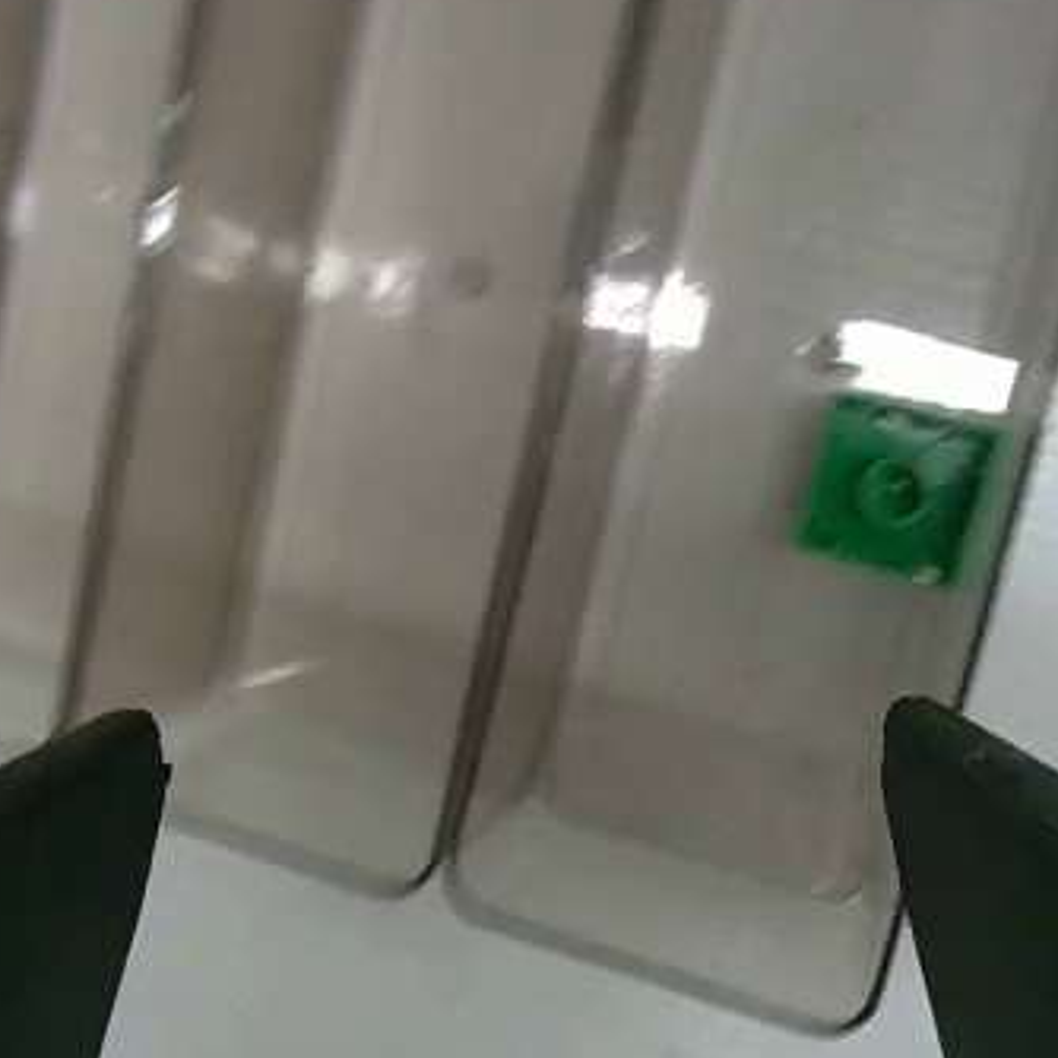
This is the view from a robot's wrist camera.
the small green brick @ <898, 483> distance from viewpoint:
9 in
